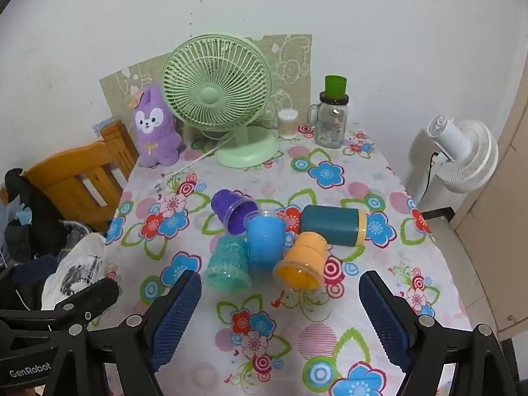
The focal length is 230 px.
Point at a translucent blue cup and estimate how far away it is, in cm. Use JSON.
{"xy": [265, 227], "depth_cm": 35.5}
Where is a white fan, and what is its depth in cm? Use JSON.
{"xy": [467, 163], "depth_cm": 55.7}
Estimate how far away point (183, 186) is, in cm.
51.6
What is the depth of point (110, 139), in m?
0.517
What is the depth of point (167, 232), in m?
0.431
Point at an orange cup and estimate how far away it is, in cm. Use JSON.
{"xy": [306, 273], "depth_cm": 32.5}
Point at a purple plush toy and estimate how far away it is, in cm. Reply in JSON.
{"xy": [158, 143], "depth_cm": 51.9}
